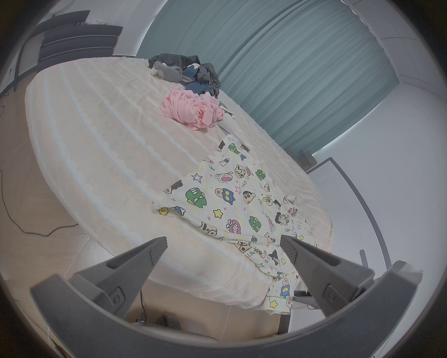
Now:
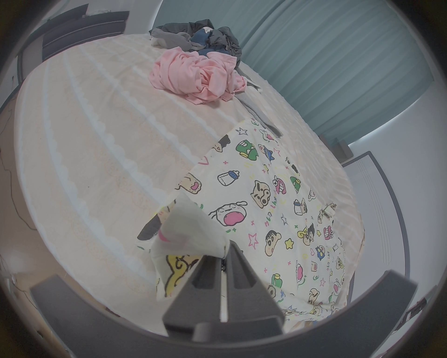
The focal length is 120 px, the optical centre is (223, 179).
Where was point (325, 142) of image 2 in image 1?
[291, 153]
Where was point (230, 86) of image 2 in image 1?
[214, 118]
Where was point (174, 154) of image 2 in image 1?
[188, 160]
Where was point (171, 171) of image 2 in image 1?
[188, 169]
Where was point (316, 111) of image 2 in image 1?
[282, 128]
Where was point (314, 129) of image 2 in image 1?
[280, 144]
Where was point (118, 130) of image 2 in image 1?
[154, 143]
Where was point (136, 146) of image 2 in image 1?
[167, 154]
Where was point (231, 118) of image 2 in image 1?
[215, 139]
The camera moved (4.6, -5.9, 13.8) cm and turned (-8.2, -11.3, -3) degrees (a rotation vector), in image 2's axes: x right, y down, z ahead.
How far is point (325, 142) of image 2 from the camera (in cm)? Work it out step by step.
In image 1: (291, 153)
Lens distortion: too large to triangulate
Depth by eye ≈ 121.0 cm
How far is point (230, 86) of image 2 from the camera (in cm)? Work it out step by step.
In image 1: (214, 118)
Lens distortion: too large to triangulate
Depth by eye ≈ 26.2 cm
